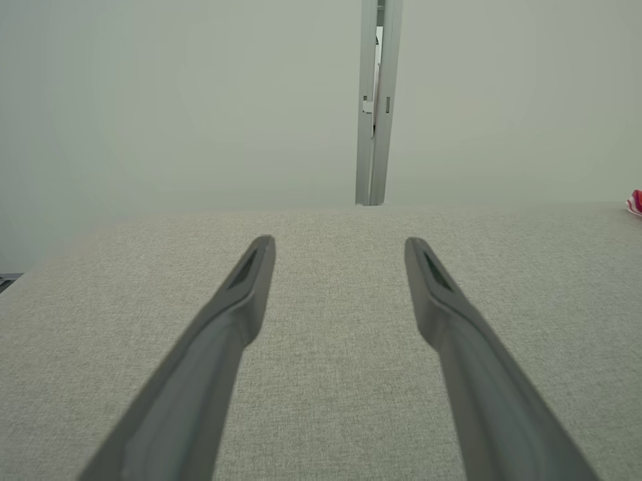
Q1. Which is more close to camera, the point at column 311, row 289 or the point at column 323, row 95?
A1. the point at column 311, row 289

Q2. Is the point at column 298, row 359 nearer than 40 centimeters to the camera or not?
A2. yes

Q3. The point at column 597, row 49 is how far from the camera?
A3. around 68.7 centimeters

Q4. What distance is the point at column 538, row 188 from the camera at?
A4. around 85.6 centimeters

Q5. How far are the point at column 538, row 188 and the point at column 315, row 185 from each other?
A5. around 60.3 centimeters

Q6. Looking at this photo, what's the depth of the point at column 315, row 185?
A6. around 81.9 centimeters

Q7. Measure how far the point at column 298, row 359 and the point at column 323, row 95 are from each other.
A7. around 61.8 centimeters

